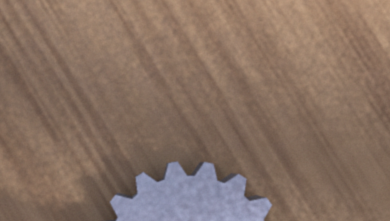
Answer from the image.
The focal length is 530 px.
measured depth of pixel 6,76:
5.1 inches
pixel 157,102 camera distance:
5.2 inches
d(pixel 202,105, pixel 6,76):
2.0 inches
estimated 3D distance, pixel 157,102 to pixel 223,58:
0.8 inches
pixel 202,105 range from camera:
5.3 inches
viewer distance to pixel 223,58:
5.3 inches
